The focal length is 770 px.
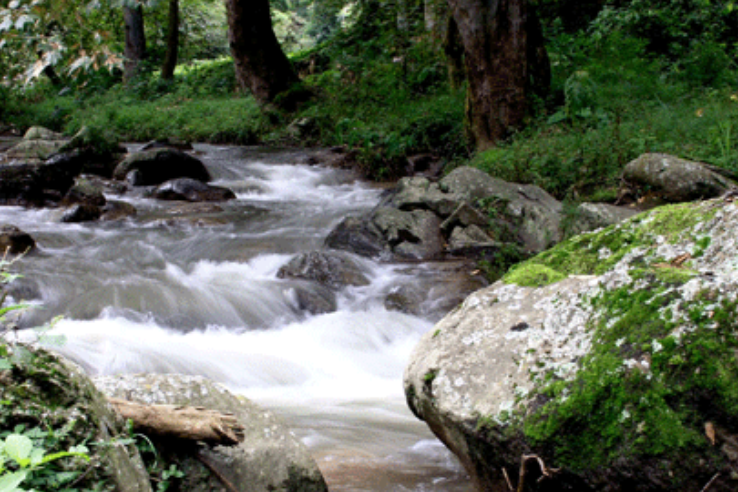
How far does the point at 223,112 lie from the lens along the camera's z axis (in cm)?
2025

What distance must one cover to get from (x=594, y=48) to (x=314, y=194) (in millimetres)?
5762

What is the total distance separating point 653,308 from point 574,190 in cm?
593

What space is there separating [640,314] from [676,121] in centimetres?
747

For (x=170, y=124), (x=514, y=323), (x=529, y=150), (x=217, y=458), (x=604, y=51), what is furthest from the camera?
(x=170, y=124)

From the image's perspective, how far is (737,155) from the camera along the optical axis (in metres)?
8.51

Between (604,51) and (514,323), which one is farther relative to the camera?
(604,51)

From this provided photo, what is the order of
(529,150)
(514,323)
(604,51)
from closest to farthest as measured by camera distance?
(514,323)
(529,150)
(604,51)

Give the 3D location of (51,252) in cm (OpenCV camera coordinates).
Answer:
(-387, 8, 957)

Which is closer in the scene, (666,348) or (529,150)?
(666,348)

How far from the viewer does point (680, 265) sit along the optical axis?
12.7 ft

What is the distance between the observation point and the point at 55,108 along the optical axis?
73.6 ft

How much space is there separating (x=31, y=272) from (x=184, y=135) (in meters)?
11.4

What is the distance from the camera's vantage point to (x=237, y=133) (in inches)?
739

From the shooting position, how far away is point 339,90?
17899mm

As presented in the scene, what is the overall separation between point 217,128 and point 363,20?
17.5 feet

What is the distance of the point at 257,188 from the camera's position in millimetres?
13903

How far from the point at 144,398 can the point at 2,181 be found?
10023mm

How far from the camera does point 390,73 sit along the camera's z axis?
17291mm

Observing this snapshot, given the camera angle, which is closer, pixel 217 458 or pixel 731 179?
pixel 217 458

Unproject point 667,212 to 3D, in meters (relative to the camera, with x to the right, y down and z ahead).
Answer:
(1.68, -0.19, 4.30)

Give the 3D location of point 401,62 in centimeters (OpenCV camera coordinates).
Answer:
(74, -407, 1732)

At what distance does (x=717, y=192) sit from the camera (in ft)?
25.5
